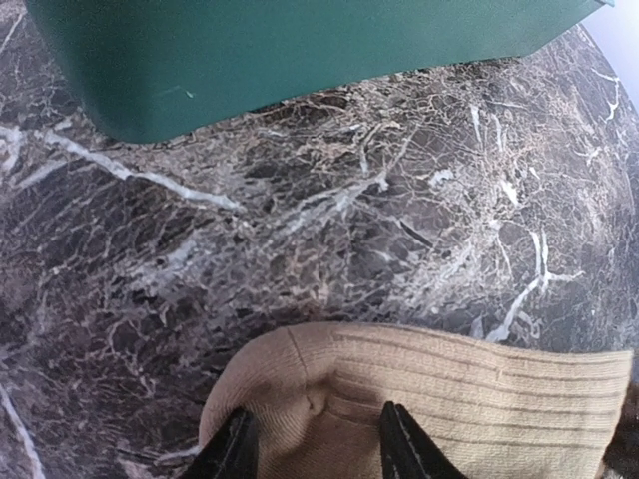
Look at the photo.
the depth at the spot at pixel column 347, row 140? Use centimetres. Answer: 13.0
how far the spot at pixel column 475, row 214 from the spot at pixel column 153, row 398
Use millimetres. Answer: 146
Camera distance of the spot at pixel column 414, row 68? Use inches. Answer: 5.6
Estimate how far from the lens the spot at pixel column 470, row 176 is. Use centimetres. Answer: 14.6
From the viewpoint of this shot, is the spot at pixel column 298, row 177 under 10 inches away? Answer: Yes.
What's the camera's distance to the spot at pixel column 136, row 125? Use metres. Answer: 0.091
